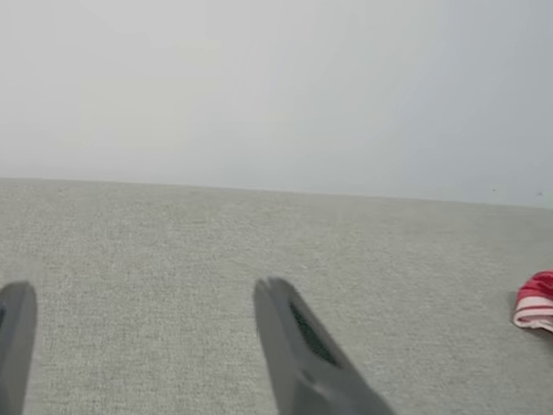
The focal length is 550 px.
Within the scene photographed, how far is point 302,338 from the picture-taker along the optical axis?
0.292ft

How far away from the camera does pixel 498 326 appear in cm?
37.9

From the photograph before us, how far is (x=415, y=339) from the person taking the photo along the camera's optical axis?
350 mm

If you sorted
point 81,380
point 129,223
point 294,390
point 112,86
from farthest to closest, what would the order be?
1. point 112,86
2. point 129,223
3. point 81,380
4. point 294,390

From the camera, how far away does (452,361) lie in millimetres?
339

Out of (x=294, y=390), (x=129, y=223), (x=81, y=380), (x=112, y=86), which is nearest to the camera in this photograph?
(x=294, y=390)

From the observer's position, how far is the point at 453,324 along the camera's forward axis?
37.1cm

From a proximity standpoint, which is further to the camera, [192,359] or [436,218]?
[436,218]

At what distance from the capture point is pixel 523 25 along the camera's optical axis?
0.759 metres

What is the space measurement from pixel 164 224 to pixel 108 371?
0.175m

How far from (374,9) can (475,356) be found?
1.578 ft

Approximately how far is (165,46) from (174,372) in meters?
0.475

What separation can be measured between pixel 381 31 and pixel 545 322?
44.6 centimetres

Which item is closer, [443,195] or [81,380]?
[81,380]

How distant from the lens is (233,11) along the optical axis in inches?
25.96

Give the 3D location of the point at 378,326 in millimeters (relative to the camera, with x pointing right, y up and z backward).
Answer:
(60, -73, -355)

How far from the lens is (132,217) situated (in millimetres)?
442

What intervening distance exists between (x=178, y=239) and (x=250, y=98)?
13.48 inches

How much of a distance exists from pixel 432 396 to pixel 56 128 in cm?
54.5

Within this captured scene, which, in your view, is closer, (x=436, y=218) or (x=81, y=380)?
(x=81, y=380)

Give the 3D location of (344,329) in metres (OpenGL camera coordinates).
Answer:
(0.039, -0.073, -0.346)

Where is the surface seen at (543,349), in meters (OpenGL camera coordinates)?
(0.156, -0.085, -0.367)

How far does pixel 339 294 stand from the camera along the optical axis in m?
0.380
